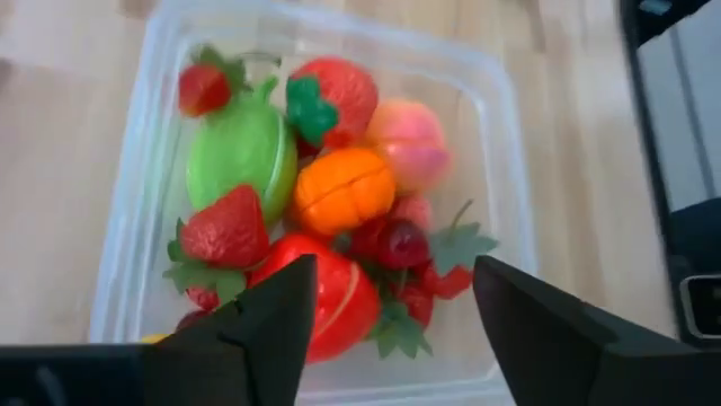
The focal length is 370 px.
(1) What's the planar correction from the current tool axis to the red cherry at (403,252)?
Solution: right: 0.8 centimeters, down: 2.2 centimeters
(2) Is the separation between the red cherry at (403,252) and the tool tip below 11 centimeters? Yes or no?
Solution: yes
